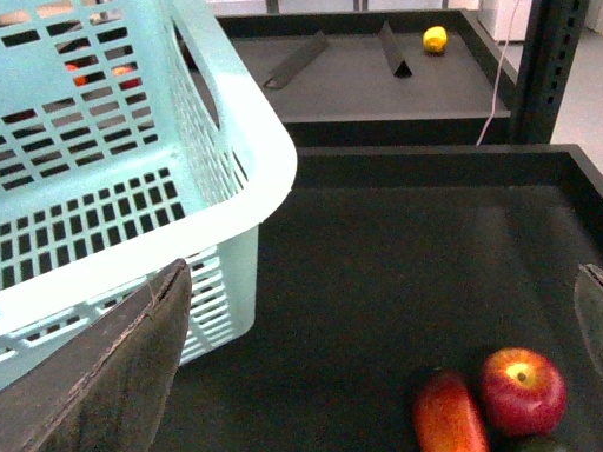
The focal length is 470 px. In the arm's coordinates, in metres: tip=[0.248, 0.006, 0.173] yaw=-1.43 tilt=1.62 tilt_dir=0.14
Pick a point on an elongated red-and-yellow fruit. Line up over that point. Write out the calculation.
Elongated red-and-yellow fruit: at (449, 418)
Going straight down, the gripper lands: below the image
Gap right in the image: about 0.078 m
Gap up in the image: about 0.199 m
Image right, in the arm's axes = (cos(yaw), sin(yaw)) = (cos(-1.43), sin(-1.43)) = (0.140, -0.990)
Image up, in the arm's axes = (-sin(yaw), cos(yaw)) = (0.990, 0.140)
Move = gap right * image right + gap up * image up = 0.078 * (0.140, -0.990) + 0.199 * (0.990, 0.140) = (0.208, -0.049) m
Goal = tip + move = (0.248, 0.006) + (0.208, -0.049) = (0.456, -0.043) m
Length of the move = sqrt(0.208^2 + (-0.049)^2) = 0.214 m
Lined up before moving (within 0.02 m)? 0.214 >= 0.02, so no
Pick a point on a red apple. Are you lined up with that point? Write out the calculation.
Red apple: at (523, 392)
Going straight down, the gripper lands: below the image
Gap right in the image: about 0.149 m
Gap up in the image: about 0.214 m
Image right, in the arm's axes = (cos(yaw), sin(yaw)) = (cos(-1.43), sin(-1.43)) = (0.140, -0.990)
Image up, in the arm's axes = (-sin(yaw), cos(yaw)) = (0.990, 0.140)
Move = gap right * image right + gap up * image up = 0.149 * (0.140, -0.990) + 0.214 * (0.990, 0.140) = (0.233, -0.118) m
Goal = tip + move = (0.248, 0.006) + (0.233, -0.118) = (0.481, -0.112) m
Length of the move = sqrt(0.233^2 + (-0.118)^2) = 0.261 m
Lined up (within 0.02 m)? 0.261 >= 0.02, so no
